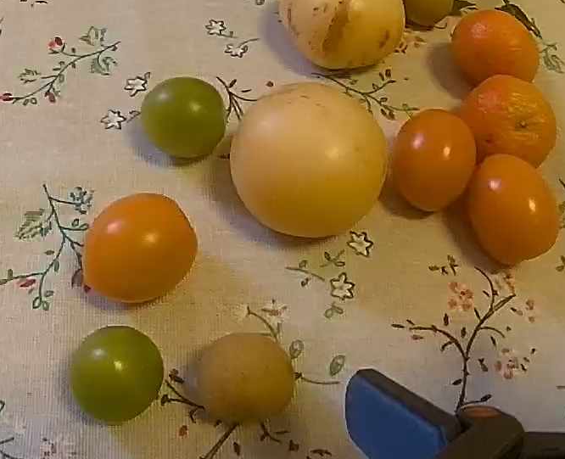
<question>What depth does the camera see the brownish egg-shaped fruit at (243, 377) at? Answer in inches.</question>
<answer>Depth: 6.7 in.</answer>
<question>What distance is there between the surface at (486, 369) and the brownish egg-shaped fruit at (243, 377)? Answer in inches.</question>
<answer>I get 3.4 in.</answer>
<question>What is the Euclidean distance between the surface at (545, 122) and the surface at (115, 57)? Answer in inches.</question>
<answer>roughly 6.7 in</answer>
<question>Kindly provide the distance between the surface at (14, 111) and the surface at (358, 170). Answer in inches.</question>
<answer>Approximately 5.1 in.</answer>
